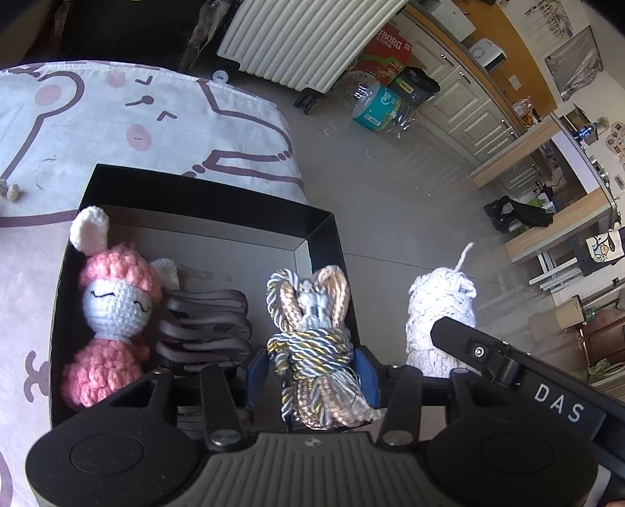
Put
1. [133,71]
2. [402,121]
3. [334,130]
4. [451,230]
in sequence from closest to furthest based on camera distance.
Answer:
[133,71]
[334,130]
[402,121]
[451,230]

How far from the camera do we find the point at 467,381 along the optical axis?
0.275ft

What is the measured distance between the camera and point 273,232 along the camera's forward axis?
26.3 cm

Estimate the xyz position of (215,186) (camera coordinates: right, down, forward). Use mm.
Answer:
(-70, -72, 195)

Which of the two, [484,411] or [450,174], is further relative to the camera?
[450,174]

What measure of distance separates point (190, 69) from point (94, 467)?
835 mm

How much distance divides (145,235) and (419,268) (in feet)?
2.239

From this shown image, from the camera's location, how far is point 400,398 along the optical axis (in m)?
0.078

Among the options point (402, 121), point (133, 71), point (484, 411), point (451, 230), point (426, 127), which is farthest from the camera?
point (426, 127)

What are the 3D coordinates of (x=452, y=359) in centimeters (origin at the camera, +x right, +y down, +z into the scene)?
(8.2, 4.3, 15.3)

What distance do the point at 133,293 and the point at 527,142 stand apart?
1.924 metres

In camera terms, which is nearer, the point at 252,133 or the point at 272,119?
the point at 252,133

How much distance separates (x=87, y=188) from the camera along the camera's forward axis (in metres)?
0.136

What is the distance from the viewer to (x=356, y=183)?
0.744 meters

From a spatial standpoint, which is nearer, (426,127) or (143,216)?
(143,216)

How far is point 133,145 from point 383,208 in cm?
65.6

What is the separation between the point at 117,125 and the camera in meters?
0.235

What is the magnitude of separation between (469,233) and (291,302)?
46.40 inches

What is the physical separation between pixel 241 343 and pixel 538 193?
2512mm

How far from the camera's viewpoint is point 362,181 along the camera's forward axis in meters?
0.764

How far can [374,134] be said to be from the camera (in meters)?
0.951

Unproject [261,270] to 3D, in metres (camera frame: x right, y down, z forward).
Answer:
(-0.046, -0.014, 0.265)

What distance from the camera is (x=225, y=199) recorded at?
0.211 m
